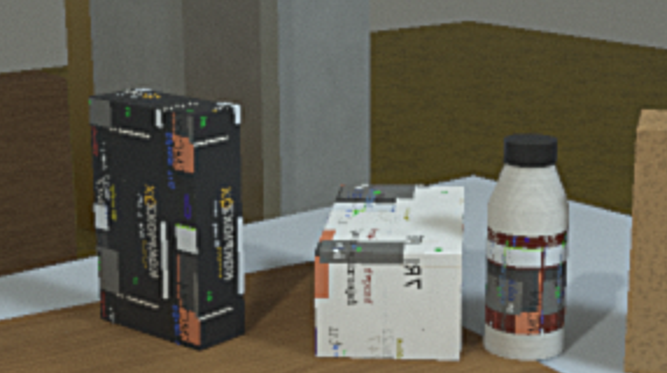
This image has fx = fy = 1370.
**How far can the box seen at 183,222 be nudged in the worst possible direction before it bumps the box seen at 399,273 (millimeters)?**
About 46 mm

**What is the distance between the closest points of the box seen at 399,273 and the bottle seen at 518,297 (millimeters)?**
About 14 mm

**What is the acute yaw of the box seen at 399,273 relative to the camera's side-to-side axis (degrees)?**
About 84°

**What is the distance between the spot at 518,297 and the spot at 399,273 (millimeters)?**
About 68 mm

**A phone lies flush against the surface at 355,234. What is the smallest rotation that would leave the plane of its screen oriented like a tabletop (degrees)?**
About 0°

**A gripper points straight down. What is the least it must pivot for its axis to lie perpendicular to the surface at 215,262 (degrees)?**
About 90°

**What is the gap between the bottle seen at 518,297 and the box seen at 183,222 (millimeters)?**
About 141 mm

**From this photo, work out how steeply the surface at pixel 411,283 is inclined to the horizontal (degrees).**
About 90°

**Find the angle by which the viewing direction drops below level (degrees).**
About 14°

